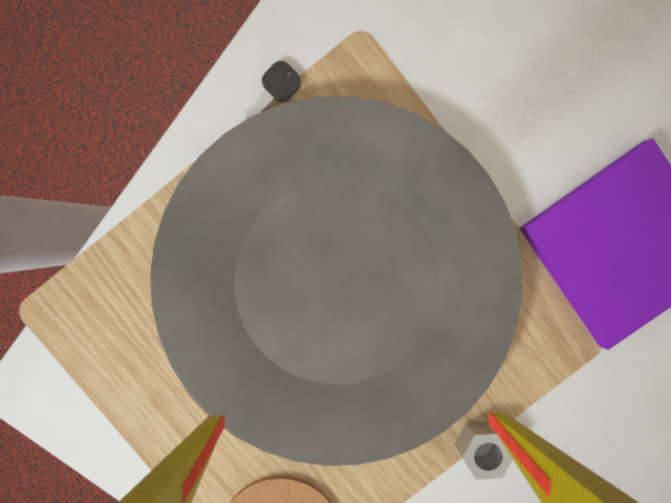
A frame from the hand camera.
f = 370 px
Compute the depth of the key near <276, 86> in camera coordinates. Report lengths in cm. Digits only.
25.4
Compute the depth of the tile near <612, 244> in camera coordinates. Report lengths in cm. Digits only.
25.7
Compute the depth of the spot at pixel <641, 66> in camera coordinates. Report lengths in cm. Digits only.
25.9
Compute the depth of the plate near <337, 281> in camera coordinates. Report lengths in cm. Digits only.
26.1
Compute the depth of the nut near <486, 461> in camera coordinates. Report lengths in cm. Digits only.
26.6
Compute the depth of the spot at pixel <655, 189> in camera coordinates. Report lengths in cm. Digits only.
25.5
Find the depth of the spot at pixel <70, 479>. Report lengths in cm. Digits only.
113.8
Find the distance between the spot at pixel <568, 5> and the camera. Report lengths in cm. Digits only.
25.6
